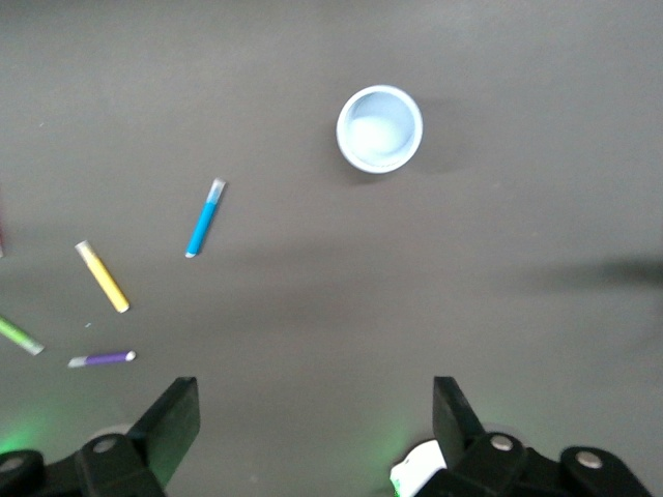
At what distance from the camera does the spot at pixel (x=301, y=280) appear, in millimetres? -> 616
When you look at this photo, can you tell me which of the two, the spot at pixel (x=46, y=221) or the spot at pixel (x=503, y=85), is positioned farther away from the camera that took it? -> spot at pixel (x=46, y=221)
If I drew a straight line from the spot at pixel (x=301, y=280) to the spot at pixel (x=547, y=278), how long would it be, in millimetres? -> 352
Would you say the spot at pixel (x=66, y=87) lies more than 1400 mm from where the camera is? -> No
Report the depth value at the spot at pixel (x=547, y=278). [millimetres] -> 556
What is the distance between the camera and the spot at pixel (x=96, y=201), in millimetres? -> 624
